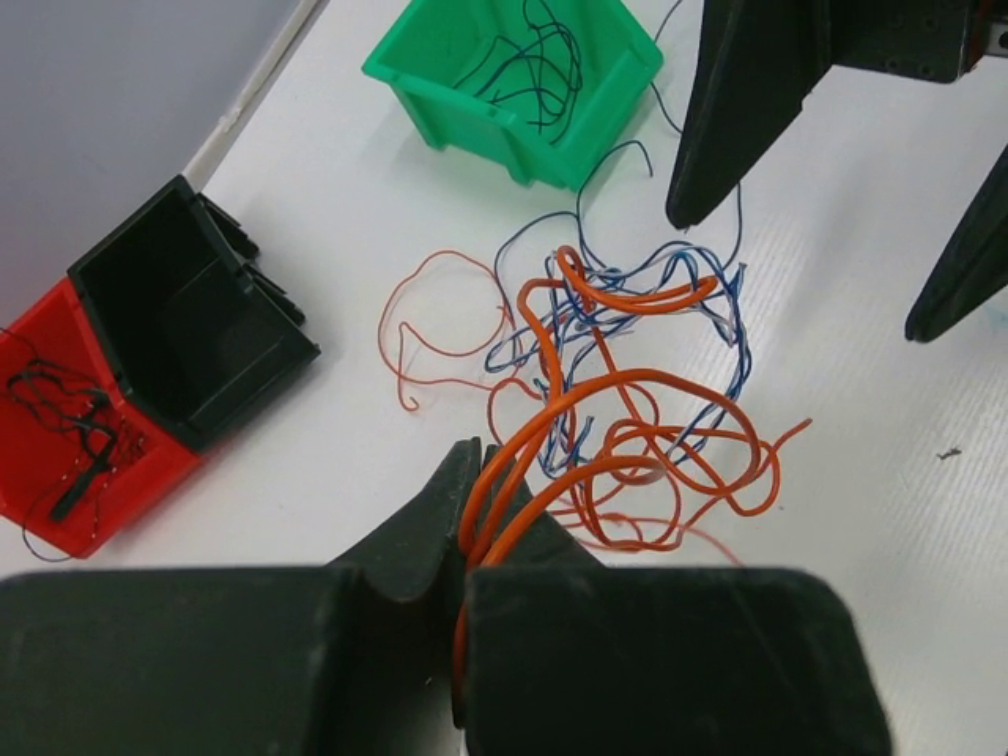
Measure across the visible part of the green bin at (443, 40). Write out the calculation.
Physical size ~ 17.6 cm
Edges: (397, 94), (641, 94)
Size in pixels = 641 - 397 = 244 px
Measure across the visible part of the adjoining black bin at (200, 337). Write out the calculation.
Physical size ~ 12.5 cm
Edges: (117, 379), (253, 262)
Size in pixels = sqrt((253 - 117)**2 + (379 - 262)**2) = 179 px
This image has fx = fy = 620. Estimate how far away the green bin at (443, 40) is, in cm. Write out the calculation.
Depth = focal length * physical size / size in pixels = 620 * 17.6 / 244 = 44.7 cm
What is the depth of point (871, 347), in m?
0.362
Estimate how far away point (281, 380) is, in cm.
45.3
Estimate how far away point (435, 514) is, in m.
0.097
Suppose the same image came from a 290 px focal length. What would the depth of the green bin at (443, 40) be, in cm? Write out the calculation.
Depth = focal length * physical size / size in pixels = 290 * 17.6 / 244 = 20.9 cm
